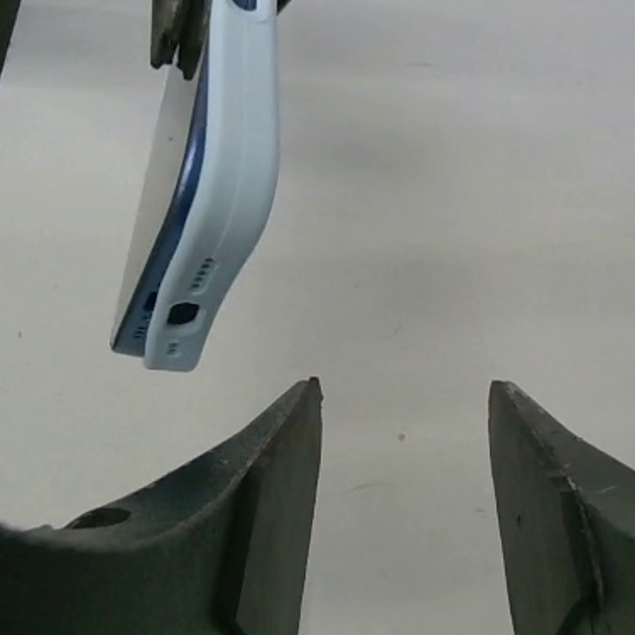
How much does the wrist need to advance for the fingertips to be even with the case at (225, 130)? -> 0.4 inches
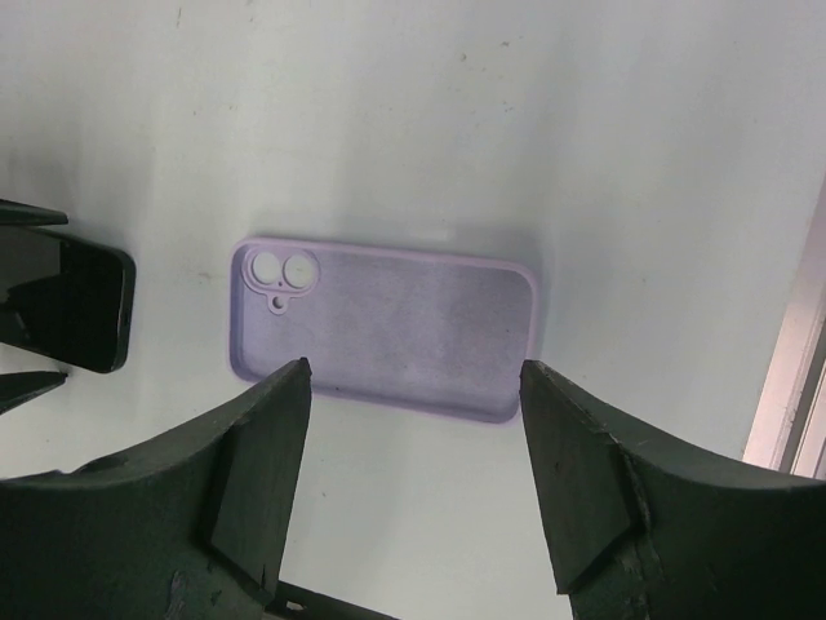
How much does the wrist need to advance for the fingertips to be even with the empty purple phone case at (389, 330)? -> 2.6 inches
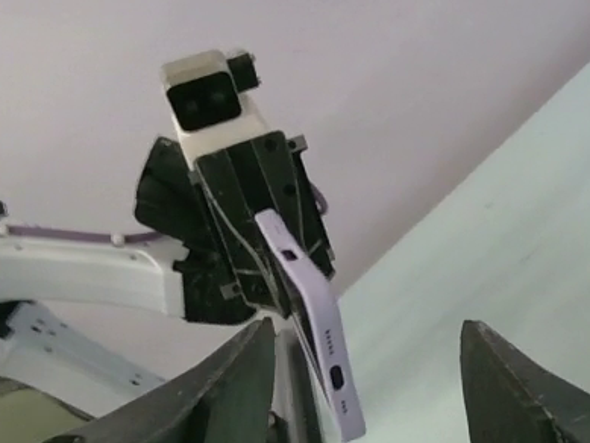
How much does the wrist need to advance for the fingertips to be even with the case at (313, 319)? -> 1.7 inches
